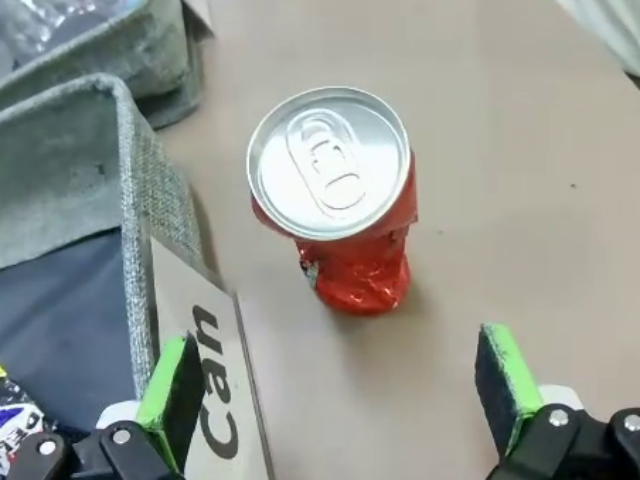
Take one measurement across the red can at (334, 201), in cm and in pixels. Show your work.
Real size ≈ 5.1 cm
Endpoints: (252, 206), (416, 197)
Apparent size = √((416 − 252)² + (206 − 197)²) = 164 px
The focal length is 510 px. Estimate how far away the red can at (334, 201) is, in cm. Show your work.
Distance from the camera = focal length × real size / apparent size = 510 × 5.1 / 164 = 15.9 cm
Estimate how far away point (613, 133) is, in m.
0.291
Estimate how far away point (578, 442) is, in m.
0.089
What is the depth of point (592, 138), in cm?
29.2
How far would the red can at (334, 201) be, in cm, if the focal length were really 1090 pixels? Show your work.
Distance from the camera = focal length × real size / apparent size = 1090 × 5.1 / 164 = 33.9 cm
